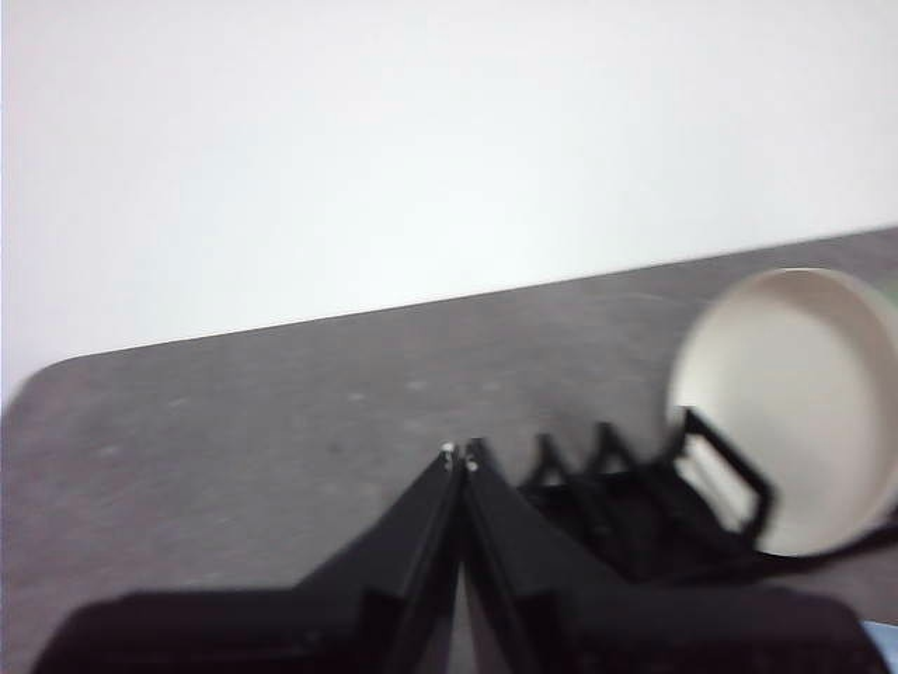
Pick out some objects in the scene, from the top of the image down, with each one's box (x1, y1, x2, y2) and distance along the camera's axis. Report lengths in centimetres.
white plate: [668, 268, 898, 556], 46.4 cm
black dish rack: [519, 409, 898, 584], 48.8 cm

